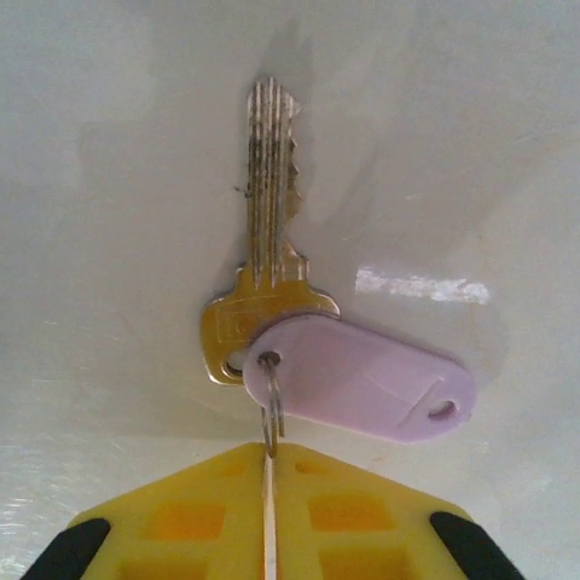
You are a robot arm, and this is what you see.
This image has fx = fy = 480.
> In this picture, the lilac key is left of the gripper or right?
Right
